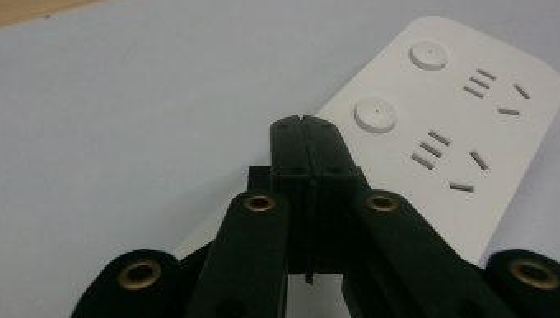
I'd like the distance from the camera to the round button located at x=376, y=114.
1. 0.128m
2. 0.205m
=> 1. 0.128m
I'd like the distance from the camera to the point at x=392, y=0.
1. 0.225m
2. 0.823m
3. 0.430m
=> 1. 0.225m
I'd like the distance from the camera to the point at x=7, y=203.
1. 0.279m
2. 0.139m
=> 2. 0.139m
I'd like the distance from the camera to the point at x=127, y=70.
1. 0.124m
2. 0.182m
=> 2. 0.182m
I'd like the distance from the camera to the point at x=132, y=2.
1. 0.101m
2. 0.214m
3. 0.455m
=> 2. 0.214m
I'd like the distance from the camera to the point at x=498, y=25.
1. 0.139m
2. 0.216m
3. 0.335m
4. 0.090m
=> 2. 0.216m
